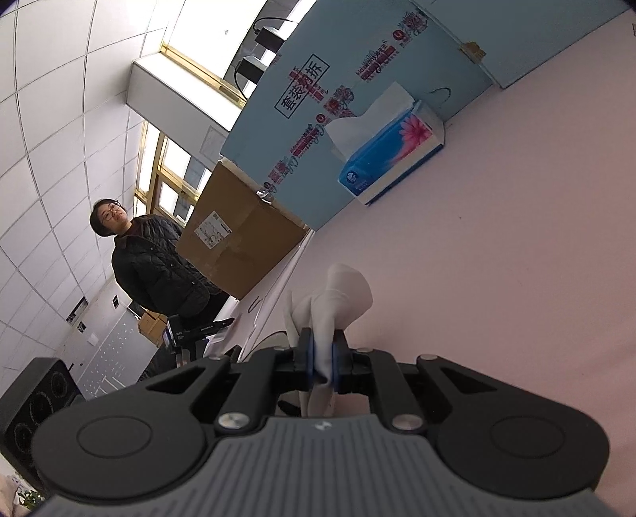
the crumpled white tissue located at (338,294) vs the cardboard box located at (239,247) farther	the cardboard box
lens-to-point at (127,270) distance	1260 millimeters
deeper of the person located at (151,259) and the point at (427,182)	the person located at (151,259)
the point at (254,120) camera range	503 millimeters
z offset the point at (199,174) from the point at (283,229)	2605 millimeters
